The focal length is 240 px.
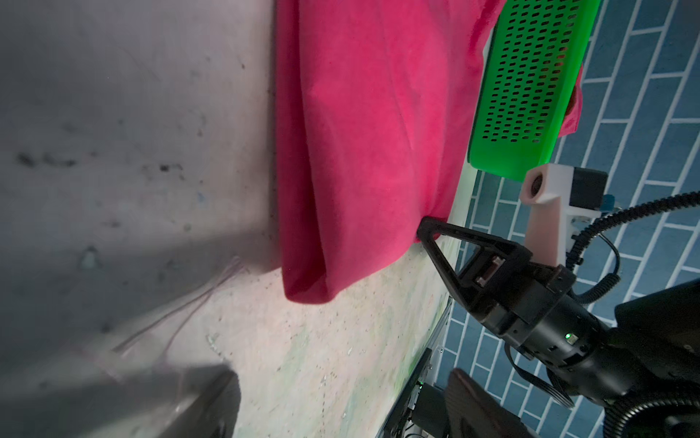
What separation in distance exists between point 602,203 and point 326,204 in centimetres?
22.7

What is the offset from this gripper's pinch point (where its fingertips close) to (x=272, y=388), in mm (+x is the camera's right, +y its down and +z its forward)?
(-32, 17, 24)

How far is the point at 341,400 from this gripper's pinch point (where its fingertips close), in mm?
119

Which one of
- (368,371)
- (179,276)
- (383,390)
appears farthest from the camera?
(383,390)

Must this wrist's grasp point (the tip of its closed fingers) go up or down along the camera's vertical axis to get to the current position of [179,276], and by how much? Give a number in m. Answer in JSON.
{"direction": "up", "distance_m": 0.041}

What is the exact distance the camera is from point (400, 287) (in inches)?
9.90

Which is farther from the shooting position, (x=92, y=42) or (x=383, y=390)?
(x=383, y=390)

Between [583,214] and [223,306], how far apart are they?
0.25 metres

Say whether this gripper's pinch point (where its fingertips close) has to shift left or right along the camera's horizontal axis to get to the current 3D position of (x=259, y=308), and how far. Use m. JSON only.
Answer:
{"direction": "left", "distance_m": 0.032}

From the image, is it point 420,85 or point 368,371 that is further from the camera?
point 368,371

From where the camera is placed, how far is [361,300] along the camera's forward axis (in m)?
0.18

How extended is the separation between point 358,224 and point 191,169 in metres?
0.06

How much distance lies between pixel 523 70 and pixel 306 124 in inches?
15.16

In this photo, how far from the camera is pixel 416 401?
414 millimetres

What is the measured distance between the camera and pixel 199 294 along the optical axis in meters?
0.08

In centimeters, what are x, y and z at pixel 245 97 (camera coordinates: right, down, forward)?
(-3.0, -4.1, 7.6)

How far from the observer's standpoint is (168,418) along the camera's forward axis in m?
0.08

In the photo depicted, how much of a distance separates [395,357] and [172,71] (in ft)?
1.03

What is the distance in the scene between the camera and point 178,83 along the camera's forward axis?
0.202 feet

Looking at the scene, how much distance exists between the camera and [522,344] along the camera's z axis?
190mm

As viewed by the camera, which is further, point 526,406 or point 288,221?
point 526,406

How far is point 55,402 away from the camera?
5.6 centimetres

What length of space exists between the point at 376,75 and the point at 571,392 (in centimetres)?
26.7

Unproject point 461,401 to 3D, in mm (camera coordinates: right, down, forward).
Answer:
(39, 49, 79)

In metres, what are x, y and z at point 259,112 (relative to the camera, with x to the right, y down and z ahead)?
(-0.027, -0.039, 0.080)

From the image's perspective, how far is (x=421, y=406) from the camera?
39.6cm

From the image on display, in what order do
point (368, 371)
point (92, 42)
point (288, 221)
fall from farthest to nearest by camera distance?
point (368, 371)
point (288, 221)
point (92, 42)
